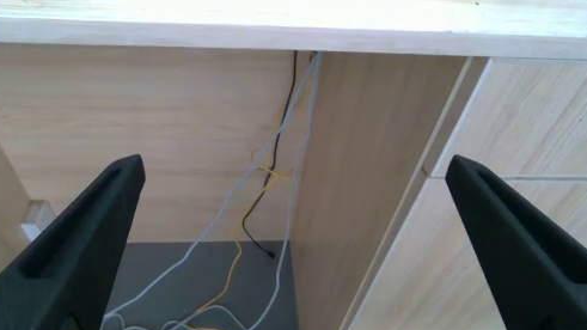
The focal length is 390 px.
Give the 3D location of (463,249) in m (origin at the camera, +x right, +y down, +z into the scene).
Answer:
(0.217, 0.109, 0.518)

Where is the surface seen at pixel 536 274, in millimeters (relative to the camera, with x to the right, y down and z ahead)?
(54, 25, 91)

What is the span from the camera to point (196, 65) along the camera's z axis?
31.62 inches

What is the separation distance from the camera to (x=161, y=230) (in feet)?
3.864

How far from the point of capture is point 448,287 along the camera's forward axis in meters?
0.583

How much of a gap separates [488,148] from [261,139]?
60.6 cm

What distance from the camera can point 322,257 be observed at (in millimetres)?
834

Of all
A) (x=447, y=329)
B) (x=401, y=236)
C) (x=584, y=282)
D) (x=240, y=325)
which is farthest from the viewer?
(x=240, y=325)

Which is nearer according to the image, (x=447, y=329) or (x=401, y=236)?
(x=401, y=236)

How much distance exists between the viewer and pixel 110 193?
0.337 feet

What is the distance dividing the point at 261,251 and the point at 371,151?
75.4 centimetres

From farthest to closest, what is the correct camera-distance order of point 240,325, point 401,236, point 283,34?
point 240,325, point 401,236, point 283,34

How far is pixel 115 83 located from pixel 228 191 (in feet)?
1.357

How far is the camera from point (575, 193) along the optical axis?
1.668ft

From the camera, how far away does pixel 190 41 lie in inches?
11.30

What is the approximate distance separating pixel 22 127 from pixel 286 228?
2.454 ft

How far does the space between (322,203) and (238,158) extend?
0.277 m

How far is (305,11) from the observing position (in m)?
0.279

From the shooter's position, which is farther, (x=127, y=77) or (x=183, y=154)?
(x=183, y=154)

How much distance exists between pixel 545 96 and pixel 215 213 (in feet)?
3.016

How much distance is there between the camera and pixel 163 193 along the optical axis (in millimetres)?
1065

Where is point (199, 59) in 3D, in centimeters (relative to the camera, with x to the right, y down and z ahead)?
(-19.1, -21.2, 79.5)

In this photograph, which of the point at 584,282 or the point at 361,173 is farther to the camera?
the point at 361,173
